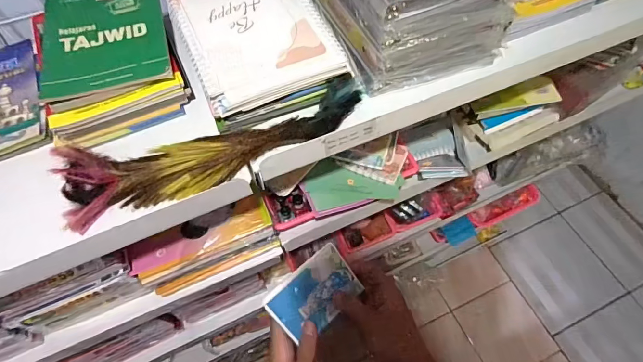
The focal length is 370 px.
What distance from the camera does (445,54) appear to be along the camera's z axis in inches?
17.90

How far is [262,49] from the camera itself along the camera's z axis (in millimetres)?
411

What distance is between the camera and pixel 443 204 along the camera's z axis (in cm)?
94.5

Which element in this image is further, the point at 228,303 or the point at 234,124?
the point at 228,303

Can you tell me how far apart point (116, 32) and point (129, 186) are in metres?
0.197

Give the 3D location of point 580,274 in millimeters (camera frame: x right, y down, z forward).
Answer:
(1127, 408, 1608)

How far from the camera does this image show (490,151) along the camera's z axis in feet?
2.278

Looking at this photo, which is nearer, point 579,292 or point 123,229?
point 123,229

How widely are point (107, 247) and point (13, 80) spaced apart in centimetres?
28.6

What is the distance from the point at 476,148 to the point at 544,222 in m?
1.291

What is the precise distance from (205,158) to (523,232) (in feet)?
5.546

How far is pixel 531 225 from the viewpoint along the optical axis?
1.741 metres

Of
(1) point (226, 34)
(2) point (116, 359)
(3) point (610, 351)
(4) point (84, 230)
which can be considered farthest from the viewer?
(3) point (610, 351)

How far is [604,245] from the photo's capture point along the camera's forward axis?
179.9 cm

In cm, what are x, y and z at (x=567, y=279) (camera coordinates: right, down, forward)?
(106.5, 42.9, 159.9)

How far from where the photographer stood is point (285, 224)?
58.4cm

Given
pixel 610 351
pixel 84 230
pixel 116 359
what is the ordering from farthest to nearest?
pixel 610 351
pixel 116 359
pixel 84 230

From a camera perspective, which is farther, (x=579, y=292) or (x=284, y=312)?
(x=579, y=292)

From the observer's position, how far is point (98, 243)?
15.16 inches

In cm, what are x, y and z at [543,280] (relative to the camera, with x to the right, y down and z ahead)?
(95.9, 42.9, 159.3)

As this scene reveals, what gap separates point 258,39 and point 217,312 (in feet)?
2.143

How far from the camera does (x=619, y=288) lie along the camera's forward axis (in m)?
1.556

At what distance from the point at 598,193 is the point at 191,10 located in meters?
2.045
